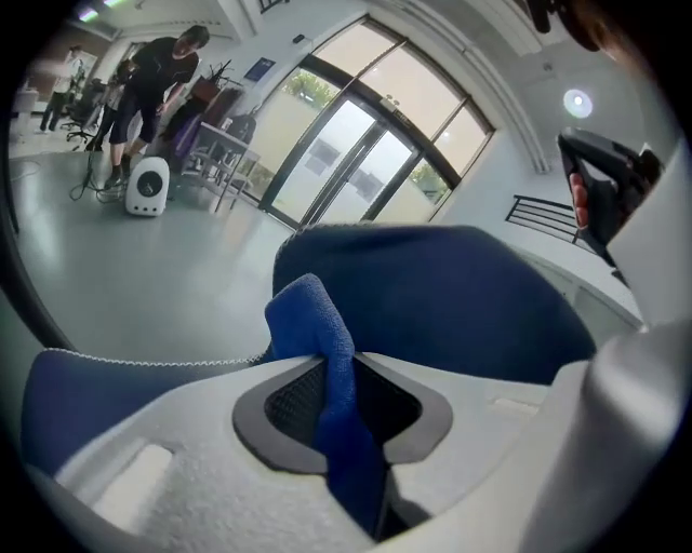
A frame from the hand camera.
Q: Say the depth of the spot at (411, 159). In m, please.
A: ~2.253 m
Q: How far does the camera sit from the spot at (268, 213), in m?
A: ~2.411 m
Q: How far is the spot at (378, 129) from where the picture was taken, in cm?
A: ~203.2 cm
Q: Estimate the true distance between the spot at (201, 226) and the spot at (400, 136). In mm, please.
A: ~2988 mm
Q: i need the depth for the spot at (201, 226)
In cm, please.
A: ~107.1 cm
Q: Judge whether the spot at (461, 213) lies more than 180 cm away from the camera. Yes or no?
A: yes
